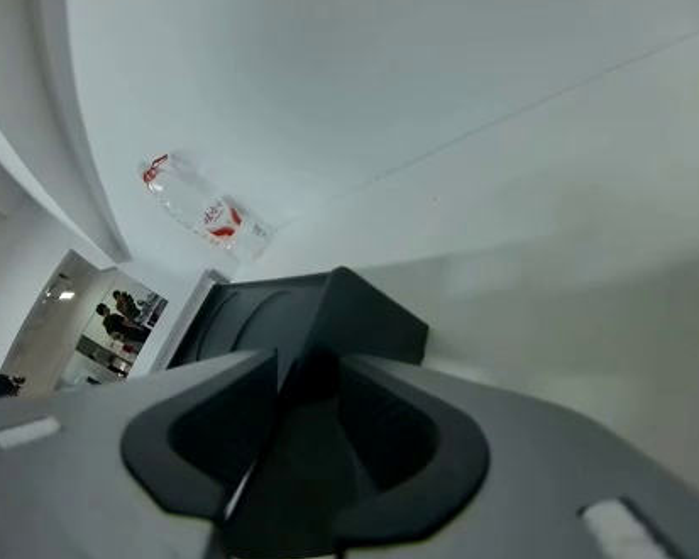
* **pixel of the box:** column 341, row 307
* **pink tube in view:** No
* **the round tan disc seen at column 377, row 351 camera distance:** No round tan disc in this image
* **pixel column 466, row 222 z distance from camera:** 18.8cm
